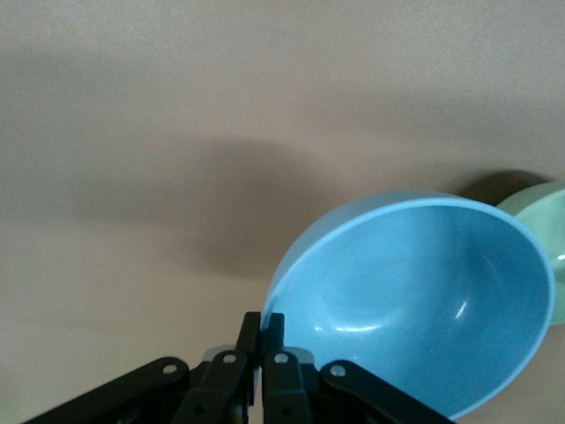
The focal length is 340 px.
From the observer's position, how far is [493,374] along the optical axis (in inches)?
6.62

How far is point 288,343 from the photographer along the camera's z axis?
18.7 cm

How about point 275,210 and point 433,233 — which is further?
point 275,210

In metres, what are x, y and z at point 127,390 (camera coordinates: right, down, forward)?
(-0.046, 0.051, 0.099)

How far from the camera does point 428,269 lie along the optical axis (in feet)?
0.620

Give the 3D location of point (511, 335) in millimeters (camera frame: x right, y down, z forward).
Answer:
(110, 58, 164)

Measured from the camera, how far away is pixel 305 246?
13.5cm

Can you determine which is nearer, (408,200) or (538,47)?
(408,200)

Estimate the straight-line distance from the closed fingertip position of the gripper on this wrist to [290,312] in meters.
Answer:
0.028

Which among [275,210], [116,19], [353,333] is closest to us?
[353,333]

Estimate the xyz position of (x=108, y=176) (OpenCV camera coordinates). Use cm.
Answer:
(-15.7, -3.5, 30.1)

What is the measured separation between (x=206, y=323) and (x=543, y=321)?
0.309 meters

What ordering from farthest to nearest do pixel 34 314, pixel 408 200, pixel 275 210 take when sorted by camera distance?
pixel 34 314, pixel 275 210, pixel 408 200

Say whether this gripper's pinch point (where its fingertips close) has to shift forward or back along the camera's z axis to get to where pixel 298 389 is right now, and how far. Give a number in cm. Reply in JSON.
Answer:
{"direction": "back", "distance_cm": 6.9}

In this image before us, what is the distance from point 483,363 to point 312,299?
9.2cm

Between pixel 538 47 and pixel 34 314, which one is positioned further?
pixel 34 314

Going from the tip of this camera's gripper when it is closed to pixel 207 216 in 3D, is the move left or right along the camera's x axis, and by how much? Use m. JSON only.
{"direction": "left", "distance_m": 0.061}

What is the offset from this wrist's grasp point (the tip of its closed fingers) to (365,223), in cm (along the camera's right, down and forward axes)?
(5.2, -5.9, 1.2)

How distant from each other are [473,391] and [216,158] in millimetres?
241

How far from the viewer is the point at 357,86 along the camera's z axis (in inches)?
10.57

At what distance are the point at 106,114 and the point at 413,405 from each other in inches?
11.51

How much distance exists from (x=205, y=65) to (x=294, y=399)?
247 mm

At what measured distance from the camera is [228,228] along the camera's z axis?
323 mm

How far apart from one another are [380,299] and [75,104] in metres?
0.275

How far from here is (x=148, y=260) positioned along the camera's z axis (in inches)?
13.34

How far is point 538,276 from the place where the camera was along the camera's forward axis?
5.76 inches

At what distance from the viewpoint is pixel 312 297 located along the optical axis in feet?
0.635
